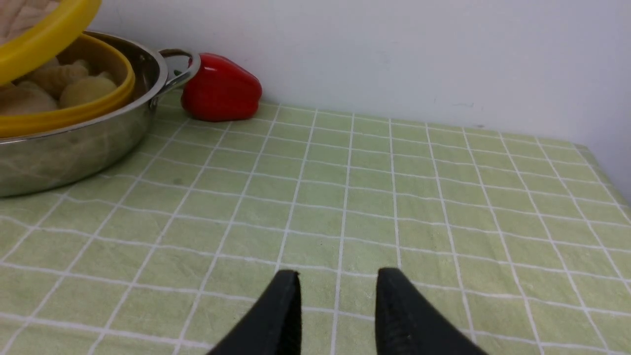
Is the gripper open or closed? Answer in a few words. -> It is open.
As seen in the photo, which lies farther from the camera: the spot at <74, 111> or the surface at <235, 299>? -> the spot at <74, 111>
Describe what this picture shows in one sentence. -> A gripper's two dark fingers reach over a pale green tiled counter, with a metal container holding a yellow bowl of brownish lumpy items at the left and a shiny red object near the wall.
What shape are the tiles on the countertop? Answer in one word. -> Square
